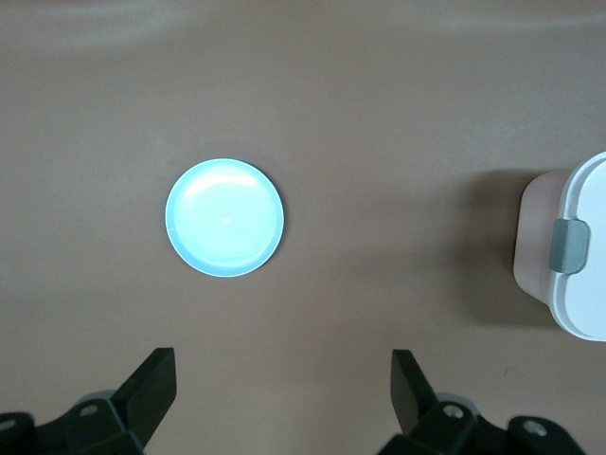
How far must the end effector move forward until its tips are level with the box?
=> Measured along the approach axis, the fingertips are short of the box by 27.6 cm.
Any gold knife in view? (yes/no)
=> no
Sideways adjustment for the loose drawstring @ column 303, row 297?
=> I can't spot any loose drawstring.
